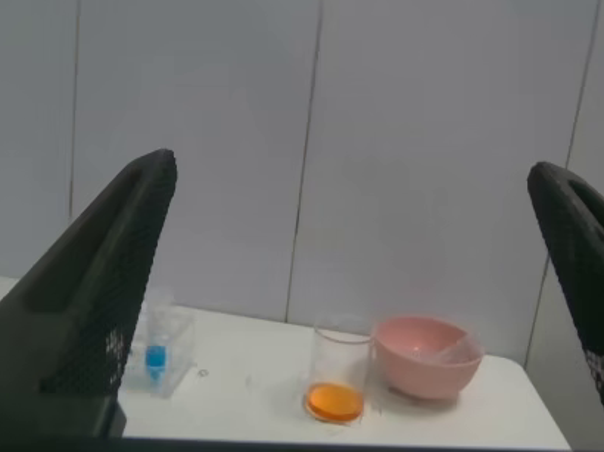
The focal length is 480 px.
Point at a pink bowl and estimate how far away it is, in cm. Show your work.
Position in the image: (411, 336)
Edge pixels: (377, 357), (480, 357)
Apparent size = 480 - 377 = 103 px
Actual size ≈ 14.1 cm
Distance from the camera = focal length · actual size / apparent size = 480 · 14.1 / 103 = 65.7 cm
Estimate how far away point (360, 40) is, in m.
0.731
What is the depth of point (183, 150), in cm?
79.3
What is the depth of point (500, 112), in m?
0.723
